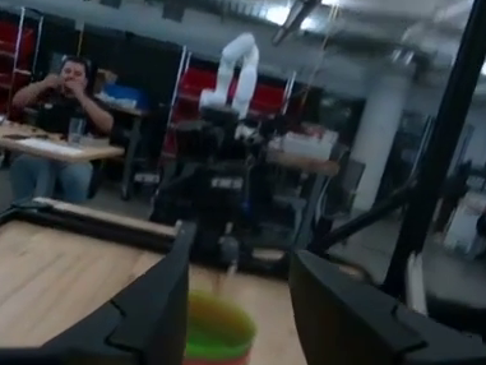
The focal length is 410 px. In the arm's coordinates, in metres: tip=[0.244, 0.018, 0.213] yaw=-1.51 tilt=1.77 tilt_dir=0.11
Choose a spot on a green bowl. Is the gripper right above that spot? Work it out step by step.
Green bowl: pixel (222, 331)
Going straight down, the gripper lands: below the picture
Error right in the picture ≈ 0.041 m
Error up in the picture ≈ 0.297 m
Picture right, in the arm's axes = (cos(yaw), sin(yaw)) = (cos(-1.51), sin(-1.51)) = (0.061, -0.998)
Picture up, in the arm's axes = (-sin(yaw), cos(yaw)) = (0.998, 0.061)
Move = error right * picture right + error up * picture up = 0.041 * (0.061, -0.998) + 0.297 * (0.998, 0.061) = (0.299, -0.023) m
Target = tip + move = (0.244, 0.018) + (0.299, -0.023) = (0.543, -0.005) m
Length of the move = sqrt(0.299^2 + (-0.023)^2) = 0.300 m
Lined up (within 0.02 m)? 0.300 >= 0.02, so no
